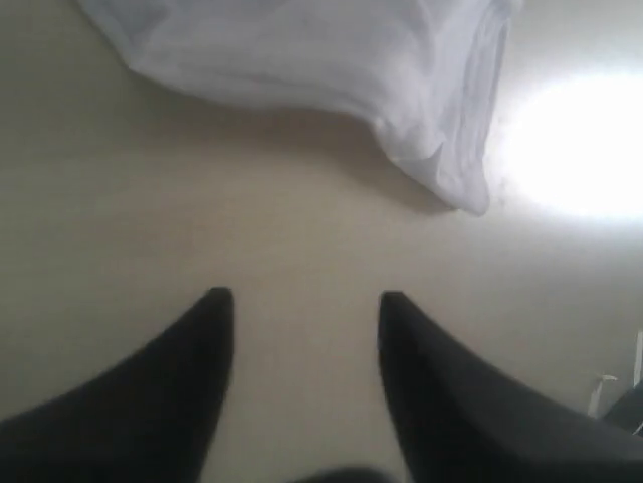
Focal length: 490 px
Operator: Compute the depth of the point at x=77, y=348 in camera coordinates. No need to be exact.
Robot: Roughly 11 centimetres.
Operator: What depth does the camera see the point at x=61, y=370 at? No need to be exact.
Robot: 11 centimetres or so.
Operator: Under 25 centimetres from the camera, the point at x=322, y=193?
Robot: Yes.
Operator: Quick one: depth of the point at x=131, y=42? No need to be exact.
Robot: Approximately 12 centimetres.
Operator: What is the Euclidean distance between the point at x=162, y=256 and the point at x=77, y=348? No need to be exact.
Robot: Somewhere around 3 centimetres.
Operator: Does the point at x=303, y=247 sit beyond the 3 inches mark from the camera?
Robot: Yes.
